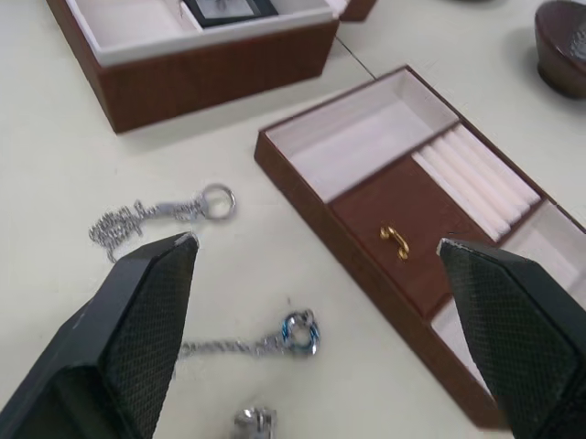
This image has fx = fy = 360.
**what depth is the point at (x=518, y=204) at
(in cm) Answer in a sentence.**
The camera sees the point at (x=518, y=204) at a depth of 24.8 cm.

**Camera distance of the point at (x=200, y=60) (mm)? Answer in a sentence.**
Seen from the camera, the point at (x=200, y=60) lies at a depth of 216 mm.

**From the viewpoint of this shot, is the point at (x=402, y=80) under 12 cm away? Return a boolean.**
False

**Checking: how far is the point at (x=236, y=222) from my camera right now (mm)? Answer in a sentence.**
From where the picture was taken, the point at (x=236, y=222) is about 217 mm away.

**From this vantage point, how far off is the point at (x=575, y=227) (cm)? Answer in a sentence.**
The distance from the camera to the point at (x=575, y=227) is 25.2 cm.

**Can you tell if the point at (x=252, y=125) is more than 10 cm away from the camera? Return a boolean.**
True

